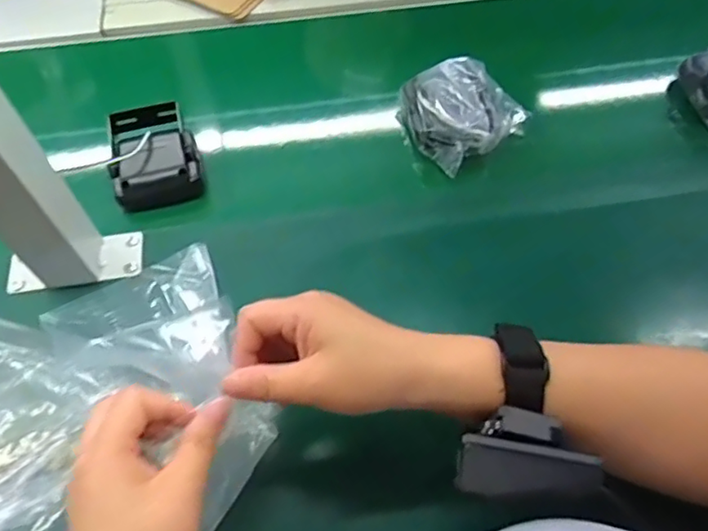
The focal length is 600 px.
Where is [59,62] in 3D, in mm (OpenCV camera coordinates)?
(-407, -281, 811)

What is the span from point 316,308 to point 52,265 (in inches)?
8.94

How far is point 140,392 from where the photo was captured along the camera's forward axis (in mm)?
315

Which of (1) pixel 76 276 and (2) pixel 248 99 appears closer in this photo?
(1) pixel 76 276

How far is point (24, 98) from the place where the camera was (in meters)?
0.79

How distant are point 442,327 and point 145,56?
0.81 m

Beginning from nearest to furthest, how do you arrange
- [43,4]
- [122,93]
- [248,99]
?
[43,4] < [122,93] < [248,99]

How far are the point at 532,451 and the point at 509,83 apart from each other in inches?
31.62

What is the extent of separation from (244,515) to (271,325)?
0.15 meters

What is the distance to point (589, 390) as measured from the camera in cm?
35.0

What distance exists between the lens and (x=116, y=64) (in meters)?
1.07

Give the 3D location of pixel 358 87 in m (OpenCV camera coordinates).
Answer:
(0.005, -0.244, 0.798)

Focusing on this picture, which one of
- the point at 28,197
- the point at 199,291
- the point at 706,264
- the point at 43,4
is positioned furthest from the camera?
the point at 43,4

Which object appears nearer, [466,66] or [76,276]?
[76,276]

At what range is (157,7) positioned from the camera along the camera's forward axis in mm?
625

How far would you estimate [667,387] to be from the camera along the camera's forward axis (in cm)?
33.1

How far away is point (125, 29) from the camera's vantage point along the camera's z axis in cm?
61.9

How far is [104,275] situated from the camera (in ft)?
1.53

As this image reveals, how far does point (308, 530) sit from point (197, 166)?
297 mm

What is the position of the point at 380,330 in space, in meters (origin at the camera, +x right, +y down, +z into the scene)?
(0.015, 0.036, 0.341)

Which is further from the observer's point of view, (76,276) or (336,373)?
(76,276)

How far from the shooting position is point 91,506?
0.941 feet

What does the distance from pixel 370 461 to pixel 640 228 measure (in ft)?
1.01
